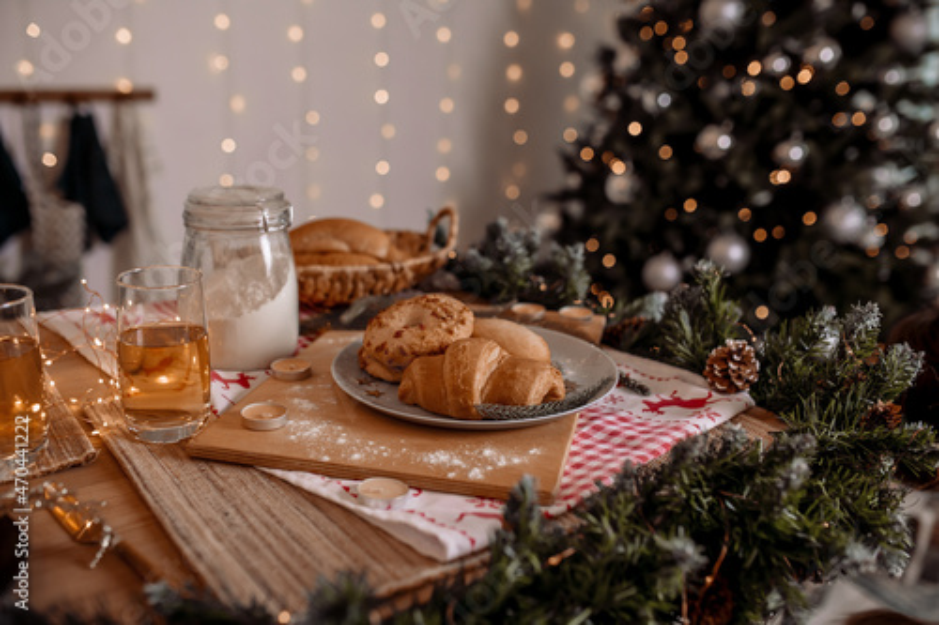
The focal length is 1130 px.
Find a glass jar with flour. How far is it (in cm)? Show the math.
Position in the image: (245, 273)
Endpoints: (230, 186), (260, 368)
Span in pixels = sqrt((260 - 230)^2 + (368 - 186)^2) = 184 px
True span ≈ 16.1 cm
Depth = focal length * true span / span in pixels = 1130 * 16.1 / 184 = 98.9 cm
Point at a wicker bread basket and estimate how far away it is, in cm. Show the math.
Position in the image: (382, 273)
Endpoints: (301, 299), (459, 229)
Span in pixels = sqrt((459 - 301)^2 + (299 - 229)^2) = 173 px
True span ≈ 18.1 cm
Depth = focal length * true span / span in pixels = 1130 * 18.1 / 173 = 118.2 cm
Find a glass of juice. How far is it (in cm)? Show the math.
Position in the image: (162, 353)
Endpoints: (158, 265), (168, 442)
Span in pixels = sqrt((168 - 158)^2 + (442 - 265)^2) = 177 px
True span ≈ 13.3 cm
Depth = focal length * true span / span in pixels = 1130 * 13.3 / 177 = 84.9 cm
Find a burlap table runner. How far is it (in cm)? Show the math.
Position in the image: (258, 526)
Endpoints: (85, 410), (449, 575)
Span in pixels = sqrt((449 - 85)^2 + (575 - 410)^2) = 400 px
True span ≈ 26.1 cm
Depth = focal length * true span / span in pixels = 1130 * 26.1 / 400 = 73.7 cm
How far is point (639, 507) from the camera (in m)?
0.743
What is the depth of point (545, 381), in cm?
86.4
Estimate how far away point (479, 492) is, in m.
0.787
